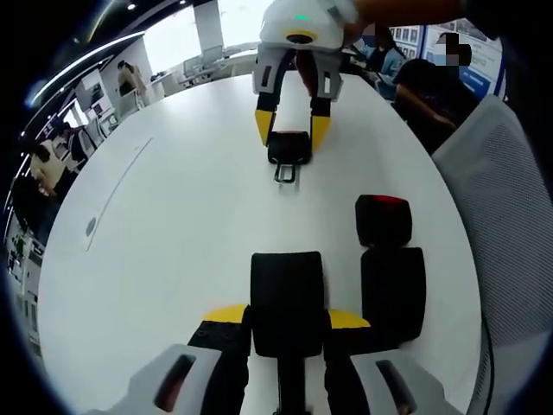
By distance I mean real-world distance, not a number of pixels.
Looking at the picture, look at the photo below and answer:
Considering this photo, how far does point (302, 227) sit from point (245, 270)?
66mm

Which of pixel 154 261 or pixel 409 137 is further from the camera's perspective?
pixel 409 137

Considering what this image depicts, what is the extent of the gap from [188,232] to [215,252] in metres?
0.043

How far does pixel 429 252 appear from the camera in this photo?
15.0cm

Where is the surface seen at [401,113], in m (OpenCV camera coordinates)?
(0.606, -0.556, 0.691)

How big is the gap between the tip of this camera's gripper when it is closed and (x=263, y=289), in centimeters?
2.2

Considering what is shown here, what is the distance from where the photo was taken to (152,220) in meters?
0.188

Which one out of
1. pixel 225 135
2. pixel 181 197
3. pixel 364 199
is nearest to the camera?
pixel 364 199

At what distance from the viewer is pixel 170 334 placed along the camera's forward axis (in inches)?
4.81

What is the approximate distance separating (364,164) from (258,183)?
0.137 meters

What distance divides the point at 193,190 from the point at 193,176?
2.8 cm

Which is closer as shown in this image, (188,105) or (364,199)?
(364,199)

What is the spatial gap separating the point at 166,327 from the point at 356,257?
7.52 inches

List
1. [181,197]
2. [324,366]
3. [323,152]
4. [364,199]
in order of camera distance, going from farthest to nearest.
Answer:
[323,152] → [181,197] → [364,199] → [324,366]

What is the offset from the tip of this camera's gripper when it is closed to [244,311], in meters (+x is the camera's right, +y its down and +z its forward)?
(-0.026, -0.006, -0.020)

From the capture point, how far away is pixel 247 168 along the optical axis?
0.722ft

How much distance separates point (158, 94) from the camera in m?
2.209

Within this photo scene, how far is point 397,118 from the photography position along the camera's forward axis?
0.300m

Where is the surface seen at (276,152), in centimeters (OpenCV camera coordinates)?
(-1.0, -8.2, 21.0)

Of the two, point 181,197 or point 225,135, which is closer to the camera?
point 181,197

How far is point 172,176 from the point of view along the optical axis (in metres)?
0.225

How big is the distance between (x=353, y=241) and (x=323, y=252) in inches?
1.25

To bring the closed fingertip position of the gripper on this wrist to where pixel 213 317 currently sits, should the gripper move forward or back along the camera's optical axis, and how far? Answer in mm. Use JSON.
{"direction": "back", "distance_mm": 31}

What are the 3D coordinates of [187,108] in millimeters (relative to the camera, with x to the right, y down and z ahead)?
(-262, -303, 376)

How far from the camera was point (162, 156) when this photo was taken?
257 mm

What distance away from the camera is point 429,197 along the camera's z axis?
0.186 m

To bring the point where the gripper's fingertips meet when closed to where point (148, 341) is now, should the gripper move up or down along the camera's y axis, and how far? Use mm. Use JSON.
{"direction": "down", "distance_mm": 61}
